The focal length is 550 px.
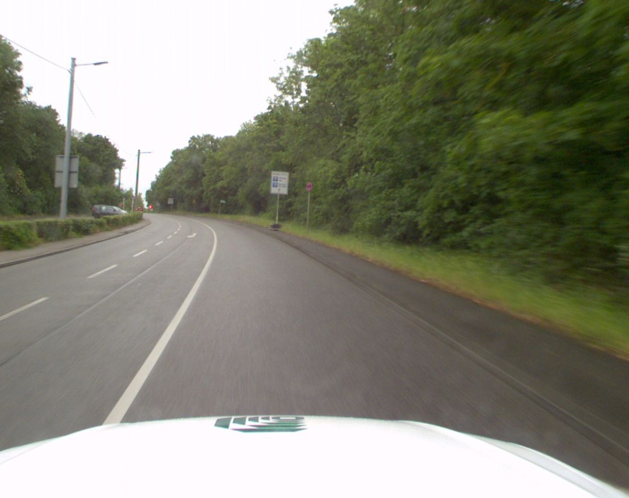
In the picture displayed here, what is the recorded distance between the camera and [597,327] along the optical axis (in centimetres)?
645

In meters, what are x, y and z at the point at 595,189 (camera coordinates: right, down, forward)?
(4.88, -1.07, 10.29)

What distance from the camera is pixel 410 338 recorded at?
6.73m

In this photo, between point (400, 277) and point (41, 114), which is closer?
point (400, 277)

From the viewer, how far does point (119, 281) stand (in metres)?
11.5

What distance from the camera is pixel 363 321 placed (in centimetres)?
771

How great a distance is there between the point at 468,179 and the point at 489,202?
1023 millimetres

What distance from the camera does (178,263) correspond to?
15.6m

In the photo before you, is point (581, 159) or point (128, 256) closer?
point (581, 159)

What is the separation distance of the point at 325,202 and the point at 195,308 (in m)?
26.8

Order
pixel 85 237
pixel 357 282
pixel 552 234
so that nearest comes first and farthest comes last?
pixel 357 282
pixel 552 234
pixel 85 237

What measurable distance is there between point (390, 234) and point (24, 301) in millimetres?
14870

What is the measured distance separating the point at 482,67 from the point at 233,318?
580cm

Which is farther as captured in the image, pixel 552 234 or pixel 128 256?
pixel 128 256

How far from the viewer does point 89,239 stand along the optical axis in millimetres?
26613

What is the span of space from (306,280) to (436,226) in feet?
22.4

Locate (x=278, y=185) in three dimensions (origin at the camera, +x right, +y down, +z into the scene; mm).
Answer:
(-2848, -4593, 39793)

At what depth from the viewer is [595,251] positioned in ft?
34.6

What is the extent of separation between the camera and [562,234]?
449 inches

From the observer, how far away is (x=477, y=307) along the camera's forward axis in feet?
27.6

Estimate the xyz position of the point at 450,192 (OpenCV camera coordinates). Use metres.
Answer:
(3.85, -1.68, 16.44)

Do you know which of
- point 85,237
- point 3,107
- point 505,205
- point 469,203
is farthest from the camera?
point 3,107

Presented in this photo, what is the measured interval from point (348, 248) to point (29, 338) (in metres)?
13.6
